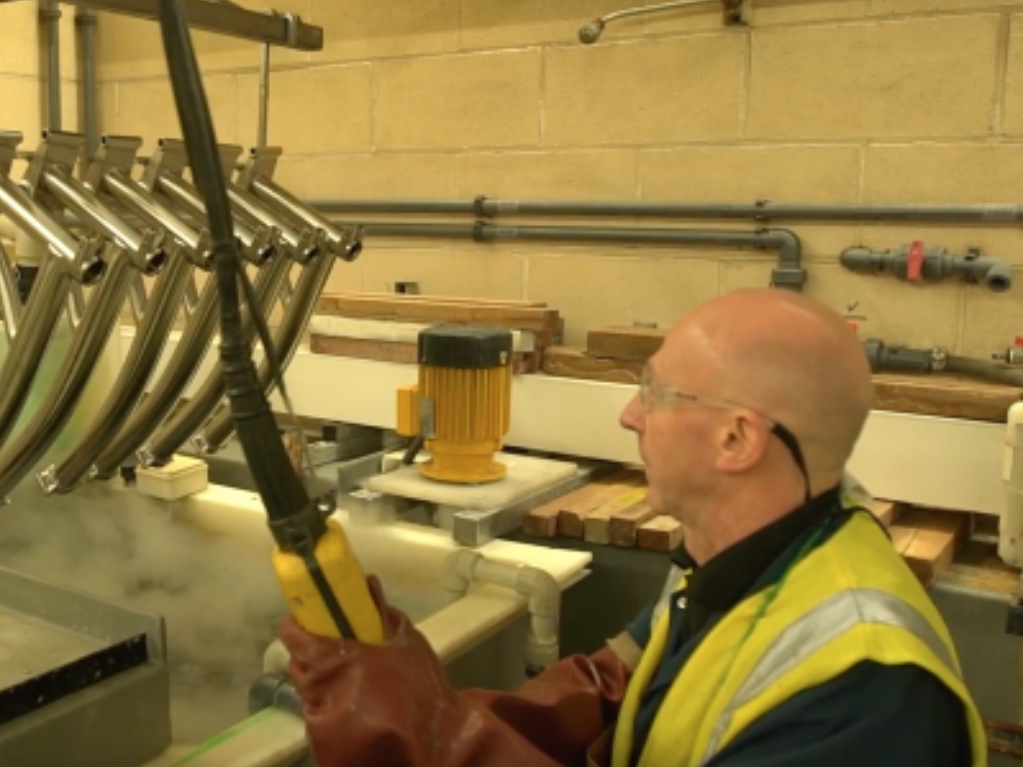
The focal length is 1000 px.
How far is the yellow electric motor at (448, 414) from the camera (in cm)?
166.3
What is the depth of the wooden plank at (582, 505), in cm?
164.8
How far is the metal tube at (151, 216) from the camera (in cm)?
110.8
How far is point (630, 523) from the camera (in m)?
1.604
